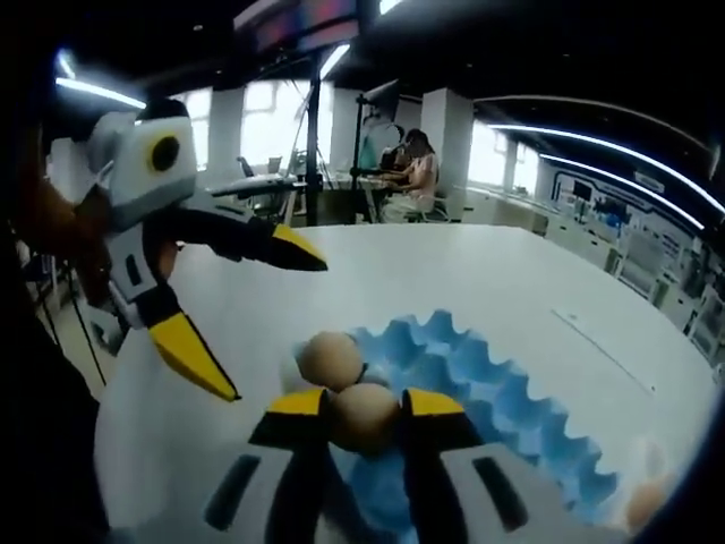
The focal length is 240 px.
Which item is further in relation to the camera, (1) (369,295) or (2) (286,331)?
(1) (369,295)

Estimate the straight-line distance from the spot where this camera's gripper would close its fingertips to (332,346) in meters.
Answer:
0.037

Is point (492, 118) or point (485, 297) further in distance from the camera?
point (492, 118)

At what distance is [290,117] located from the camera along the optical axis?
3288mm

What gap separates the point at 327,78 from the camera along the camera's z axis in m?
3.172

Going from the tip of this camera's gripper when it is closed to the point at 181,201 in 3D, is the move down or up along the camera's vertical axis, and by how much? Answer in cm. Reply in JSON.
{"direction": "up", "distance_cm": 11.3}

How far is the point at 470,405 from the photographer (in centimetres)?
12.1

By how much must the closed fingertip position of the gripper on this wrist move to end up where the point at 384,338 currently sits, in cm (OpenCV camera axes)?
(0.4, -0.7, 6.7)

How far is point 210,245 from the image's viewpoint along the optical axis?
15.2 cm

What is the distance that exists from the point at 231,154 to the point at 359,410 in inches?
177.92

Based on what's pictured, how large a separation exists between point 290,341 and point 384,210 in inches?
79.12

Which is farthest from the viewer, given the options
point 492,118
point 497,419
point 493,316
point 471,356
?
point 492,118

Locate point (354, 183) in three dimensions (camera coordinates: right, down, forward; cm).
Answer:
(-8.8, -71.8, 165.1)

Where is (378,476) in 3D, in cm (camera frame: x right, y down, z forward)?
(0.7, 10.2, 9.2)

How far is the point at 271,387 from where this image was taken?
160 mm

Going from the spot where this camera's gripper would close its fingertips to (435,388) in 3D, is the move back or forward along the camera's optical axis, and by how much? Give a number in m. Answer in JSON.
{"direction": "forward", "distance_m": 0.020}

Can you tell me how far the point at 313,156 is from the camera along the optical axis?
0.643m

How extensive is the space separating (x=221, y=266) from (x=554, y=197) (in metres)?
7.828

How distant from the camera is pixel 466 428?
0.064 meters

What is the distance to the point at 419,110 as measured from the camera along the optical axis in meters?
4.043

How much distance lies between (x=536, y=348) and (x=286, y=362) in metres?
0.264

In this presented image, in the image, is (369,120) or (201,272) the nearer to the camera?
(201,272)

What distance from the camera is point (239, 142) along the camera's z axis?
319.5cm

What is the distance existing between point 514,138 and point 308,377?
22.617ft

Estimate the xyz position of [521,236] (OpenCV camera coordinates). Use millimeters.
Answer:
(568, -161, 724)

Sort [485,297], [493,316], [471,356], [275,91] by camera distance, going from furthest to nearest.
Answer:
[275,91] → [485,297] → [493,316] → [471,356]

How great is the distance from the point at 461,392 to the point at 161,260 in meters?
0.224
